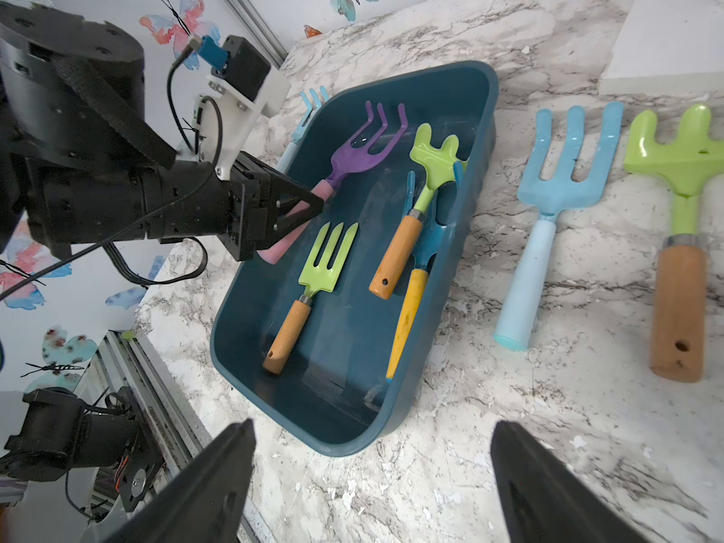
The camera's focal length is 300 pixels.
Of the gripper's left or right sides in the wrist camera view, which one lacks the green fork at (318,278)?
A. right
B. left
A
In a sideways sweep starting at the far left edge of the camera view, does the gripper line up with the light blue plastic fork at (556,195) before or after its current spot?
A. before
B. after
B
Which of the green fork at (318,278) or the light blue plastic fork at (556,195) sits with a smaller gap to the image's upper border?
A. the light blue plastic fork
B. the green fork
A
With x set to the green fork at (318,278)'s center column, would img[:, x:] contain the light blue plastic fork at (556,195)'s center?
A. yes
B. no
A
